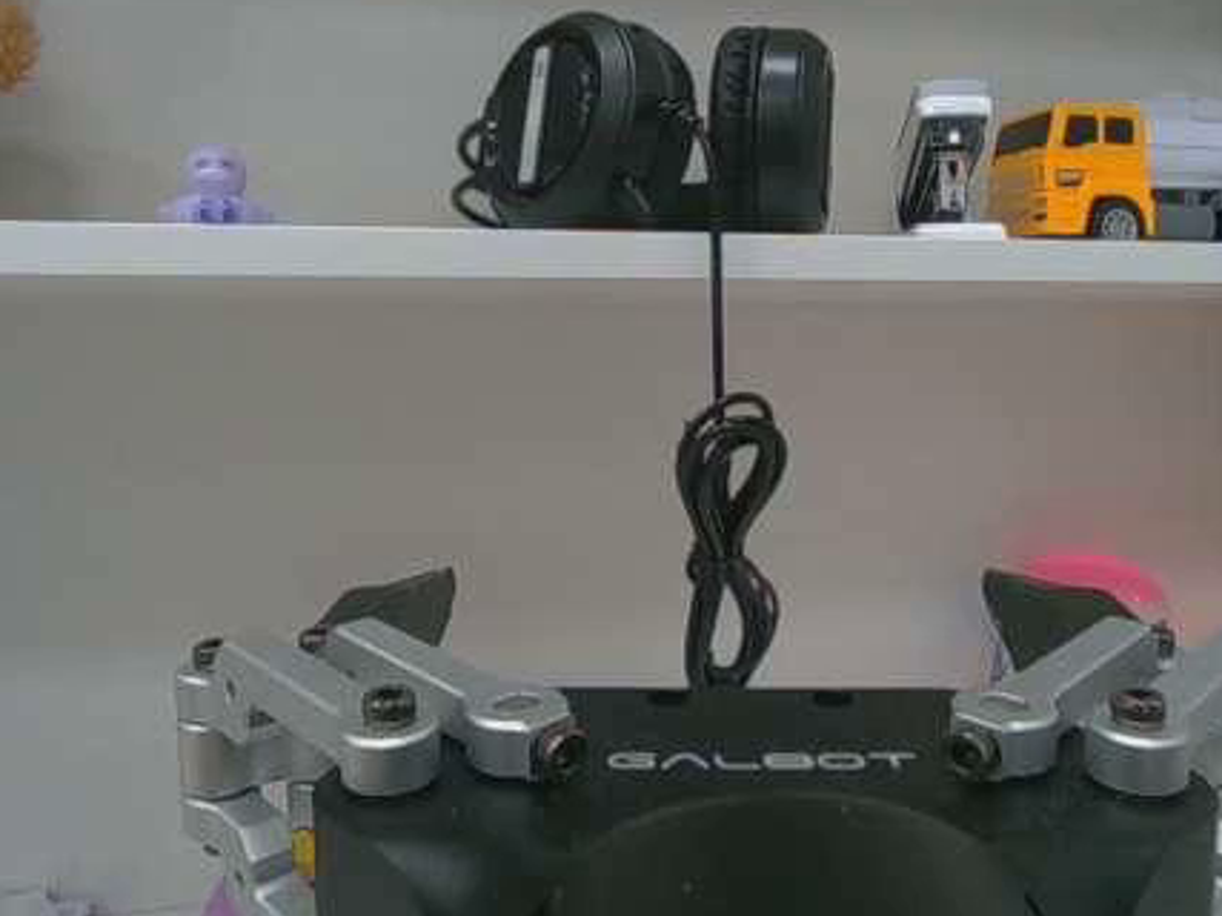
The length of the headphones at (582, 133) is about 152 millimetres.
